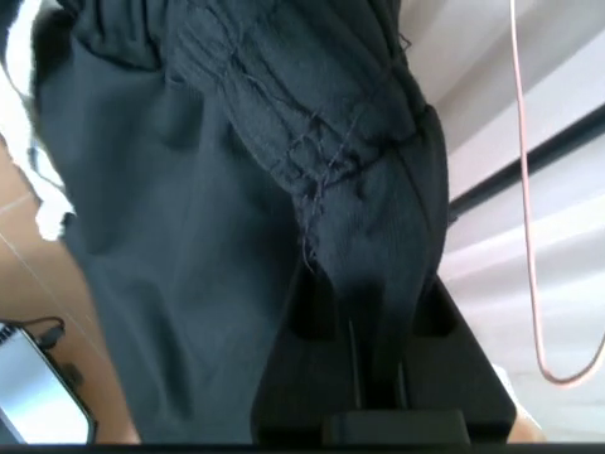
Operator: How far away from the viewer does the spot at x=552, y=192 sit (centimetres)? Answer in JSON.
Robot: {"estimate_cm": 77.8}
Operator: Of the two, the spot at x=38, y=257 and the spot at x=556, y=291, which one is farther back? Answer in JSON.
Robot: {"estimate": "spot at x=38, y=257"}
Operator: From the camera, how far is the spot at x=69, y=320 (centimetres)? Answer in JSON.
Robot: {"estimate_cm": 105.0}
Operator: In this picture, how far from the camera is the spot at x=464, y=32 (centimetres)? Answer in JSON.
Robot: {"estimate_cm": 68.1}
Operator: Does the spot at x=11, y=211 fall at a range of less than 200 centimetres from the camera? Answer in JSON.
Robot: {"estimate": true}
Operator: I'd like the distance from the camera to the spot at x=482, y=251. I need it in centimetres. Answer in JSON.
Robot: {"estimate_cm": 104.4}
